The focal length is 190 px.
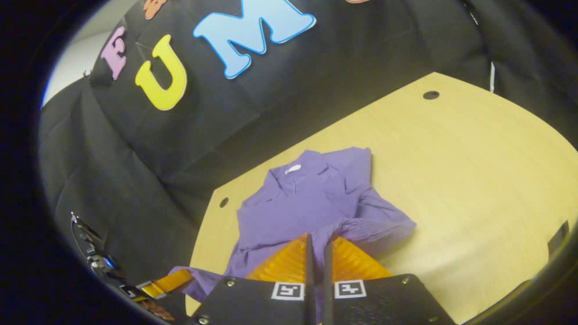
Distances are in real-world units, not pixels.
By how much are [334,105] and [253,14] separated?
44.5 cm

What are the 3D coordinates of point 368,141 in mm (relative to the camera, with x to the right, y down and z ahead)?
(212, -63, 462)

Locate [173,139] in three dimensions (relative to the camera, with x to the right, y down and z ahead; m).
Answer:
(-0.530, -0.106, 0.727)

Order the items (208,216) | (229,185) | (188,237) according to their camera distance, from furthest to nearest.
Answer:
(188,237) > (229,185) > (208,216)

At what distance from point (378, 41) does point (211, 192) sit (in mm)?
1023

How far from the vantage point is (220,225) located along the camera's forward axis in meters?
0.602

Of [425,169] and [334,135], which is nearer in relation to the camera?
[425,169]

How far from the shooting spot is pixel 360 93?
0.551 meters

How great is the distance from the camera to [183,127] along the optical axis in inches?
27.04

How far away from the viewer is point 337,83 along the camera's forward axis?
0.534 meters

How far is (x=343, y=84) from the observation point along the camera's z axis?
1.753 ft

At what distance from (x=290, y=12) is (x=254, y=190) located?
2.156 feet

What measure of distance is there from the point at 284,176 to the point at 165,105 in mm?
607

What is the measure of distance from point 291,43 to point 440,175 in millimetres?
548

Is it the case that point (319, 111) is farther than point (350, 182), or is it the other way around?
point (319, 111)

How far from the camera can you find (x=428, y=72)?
18.28 inches

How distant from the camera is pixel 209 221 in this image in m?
0.672

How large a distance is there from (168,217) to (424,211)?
4.105 feet

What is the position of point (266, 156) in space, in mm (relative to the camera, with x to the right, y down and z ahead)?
(-89, -24, 744)

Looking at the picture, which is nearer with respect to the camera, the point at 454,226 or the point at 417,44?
the point at 454,226

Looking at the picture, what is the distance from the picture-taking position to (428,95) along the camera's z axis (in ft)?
1.366

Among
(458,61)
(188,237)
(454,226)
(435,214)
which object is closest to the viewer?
(454,226)

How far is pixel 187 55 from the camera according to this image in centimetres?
49.6
